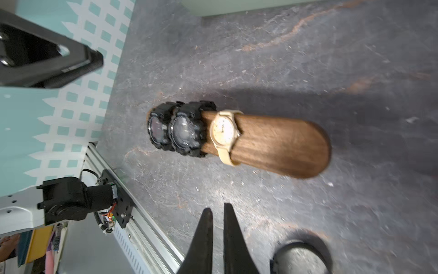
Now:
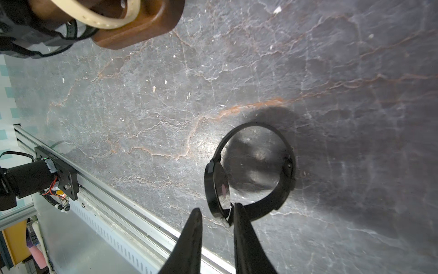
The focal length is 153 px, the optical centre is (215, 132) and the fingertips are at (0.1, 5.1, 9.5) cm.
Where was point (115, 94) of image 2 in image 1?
[197, 170]
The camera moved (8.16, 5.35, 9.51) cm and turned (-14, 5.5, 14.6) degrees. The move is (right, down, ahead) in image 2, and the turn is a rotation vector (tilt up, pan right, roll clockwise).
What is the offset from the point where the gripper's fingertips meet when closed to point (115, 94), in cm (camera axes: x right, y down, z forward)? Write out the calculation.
In image 1: (197, 170)
Lens distortion: small
Without the rotation = (197, 170) rotated by (14, -5.5, -14.6) degrees = (188, 138)
Disparity in x = 188 − 115 = 73 px
Pixels from centre = 188 − 215 = -27 px
Depth = (focal length × move right − pixels from centre × move ahead) / disparity = (153 × 8.16 − (-27) × 9.51) / 73 = (1248.48 − (-256.77)) / 73 = 1505.25 / 73 = 20.6 cm
Right of the camera ≈ -13.5 cm
Down from the camera ≈ -4.8 cm
Offset = (right, down, depth) − fingertips = (-13.5, -4.8, 20.6) − (0.1, 5.1, 9.5) = (-13.6, -9.9, 11.1) cm
Between the fingers? no
